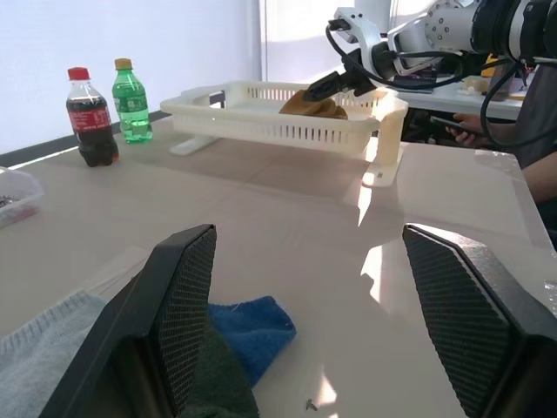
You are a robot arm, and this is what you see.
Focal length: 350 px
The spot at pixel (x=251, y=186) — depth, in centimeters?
The spot at pixel (x=251, y=186) sits about 50.6 cm away.
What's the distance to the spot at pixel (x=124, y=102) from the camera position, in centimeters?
It's about 63.9 cm away.
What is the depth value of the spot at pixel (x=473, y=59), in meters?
Depth: 0.380 m.
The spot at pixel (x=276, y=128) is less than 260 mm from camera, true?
No.
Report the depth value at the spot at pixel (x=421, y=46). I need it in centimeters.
It's about 40.8 cm away.
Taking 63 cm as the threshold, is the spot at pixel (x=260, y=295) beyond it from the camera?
No.
